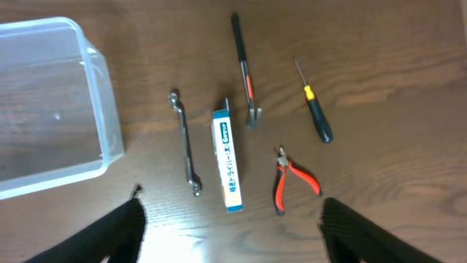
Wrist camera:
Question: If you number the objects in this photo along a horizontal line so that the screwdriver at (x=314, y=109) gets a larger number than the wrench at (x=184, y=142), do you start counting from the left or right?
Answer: Left

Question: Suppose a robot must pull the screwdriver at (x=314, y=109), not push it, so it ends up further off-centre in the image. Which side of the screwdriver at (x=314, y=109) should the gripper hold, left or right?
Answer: Right

